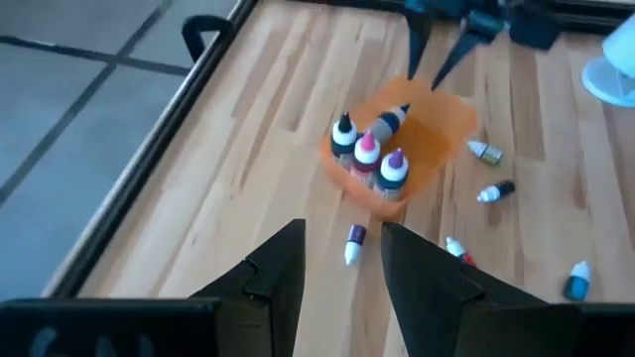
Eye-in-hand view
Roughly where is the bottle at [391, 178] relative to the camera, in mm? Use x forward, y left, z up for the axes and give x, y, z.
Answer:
(341, -76, 4)
